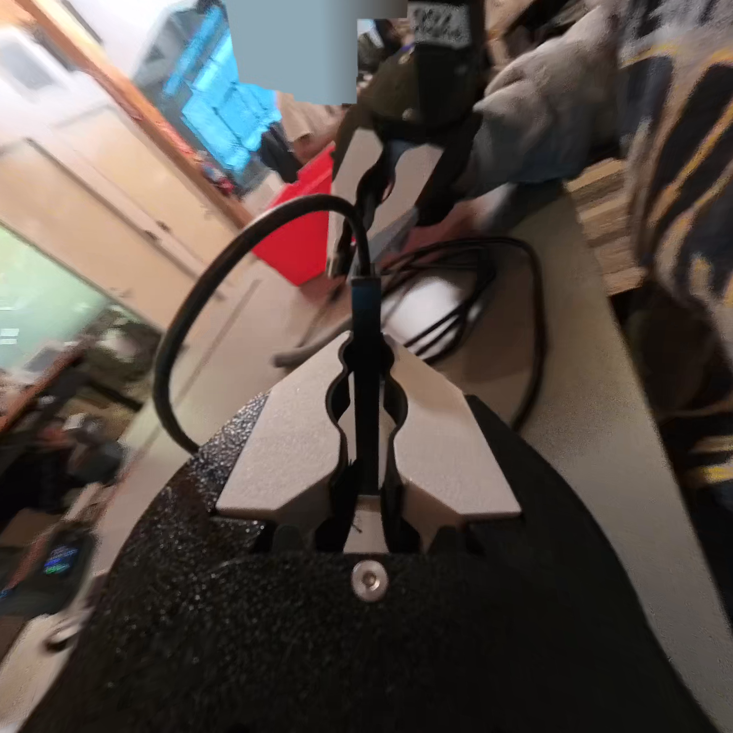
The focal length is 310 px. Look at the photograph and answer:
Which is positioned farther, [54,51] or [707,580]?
[54,51]

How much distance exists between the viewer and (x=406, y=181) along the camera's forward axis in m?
0.198

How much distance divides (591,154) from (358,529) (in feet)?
1.137

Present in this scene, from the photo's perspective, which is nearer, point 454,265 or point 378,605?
point 378,605

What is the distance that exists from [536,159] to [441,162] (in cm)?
11.6

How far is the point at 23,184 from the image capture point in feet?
10.089

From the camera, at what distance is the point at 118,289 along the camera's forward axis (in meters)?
3.527

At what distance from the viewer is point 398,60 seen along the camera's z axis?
20.6cm

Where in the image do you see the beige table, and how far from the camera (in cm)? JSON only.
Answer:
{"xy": [595, 436], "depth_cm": 13.4}

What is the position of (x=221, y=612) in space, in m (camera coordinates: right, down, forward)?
(-0.022, 0.037, 0.046)

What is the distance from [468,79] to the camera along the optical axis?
193mm

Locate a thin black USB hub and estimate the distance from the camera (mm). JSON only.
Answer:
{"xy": [365, 317], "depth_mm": 118}

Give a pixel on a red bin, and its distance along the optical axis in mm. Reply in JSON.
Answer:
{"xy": [301, 238], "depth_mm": 424}

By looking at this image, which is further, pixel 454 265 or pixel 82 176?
pixel 82 176

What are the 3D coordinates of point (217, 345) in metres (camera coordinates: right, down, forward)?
(-0.283, -0.040, 0.584)

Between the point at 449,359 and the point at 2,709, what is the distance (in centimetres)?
50.4

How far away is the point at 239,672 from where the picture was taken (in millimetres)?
41

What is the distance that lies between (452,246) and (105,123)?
5602 millimetres

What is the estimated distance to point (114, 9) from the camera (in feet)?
10.959

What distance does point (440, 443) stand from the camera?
0.259 feet
